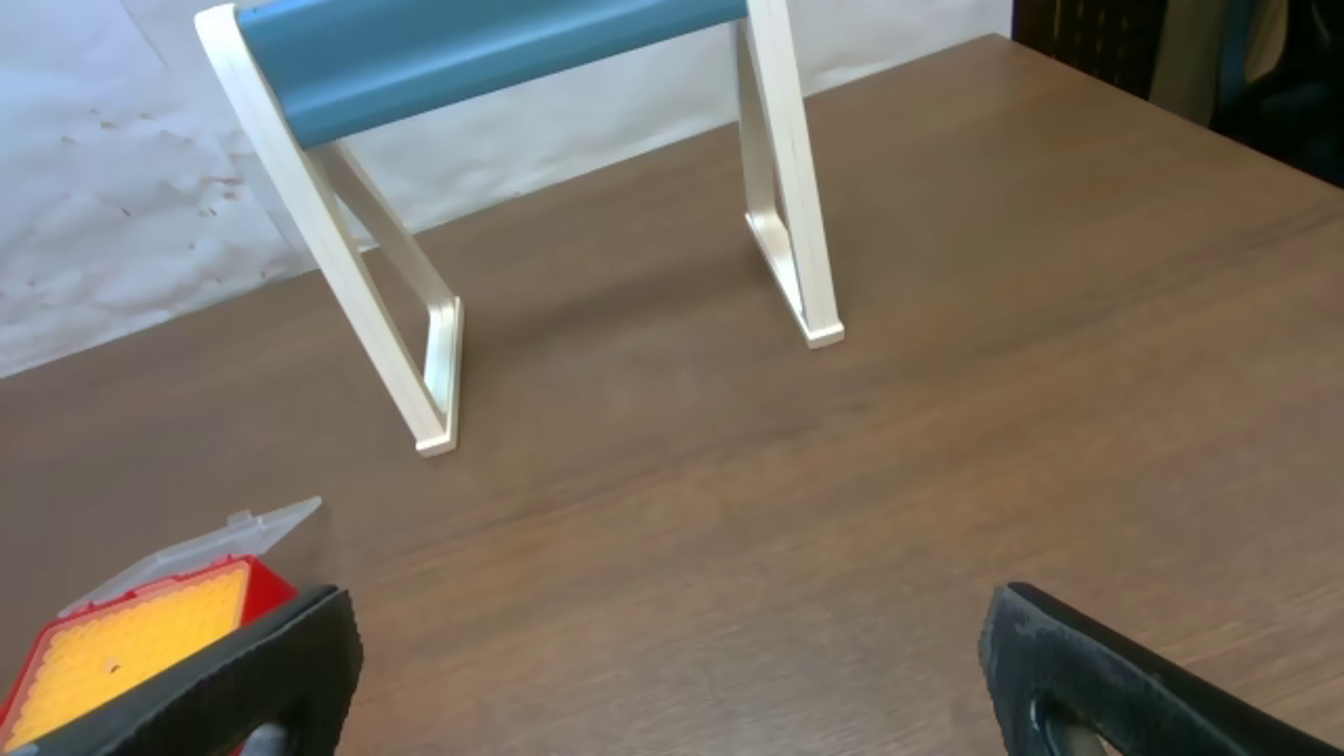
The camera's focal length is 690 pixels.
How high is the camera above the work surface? 34.4 cm
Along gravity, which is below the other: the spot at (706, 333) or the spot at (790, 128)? the spot at (706, 333)
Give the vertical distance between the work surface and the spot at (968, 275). 0.0 cm
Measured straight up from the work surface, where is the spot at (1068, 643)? 25.8 cm
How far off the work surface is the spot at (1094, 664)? 26.1 cm
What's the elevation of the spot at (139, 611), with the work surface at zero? 5.6 cm
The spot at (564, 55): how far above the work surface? 21.2 cm
